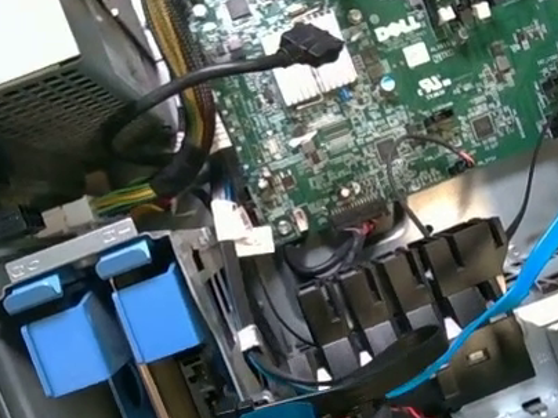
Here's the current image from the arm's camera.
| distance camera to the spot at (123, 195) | 245 millimetres |
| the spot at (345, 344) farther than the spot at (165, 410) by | 56 millimetres |
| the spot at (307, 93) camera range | 307 millimetres |
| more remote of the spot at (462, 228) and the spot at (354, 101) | The spot at (354, 101) |
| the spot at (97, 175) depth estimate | 313 millimetres |
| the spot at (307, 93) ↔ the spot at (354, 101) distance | 30 millimetres |
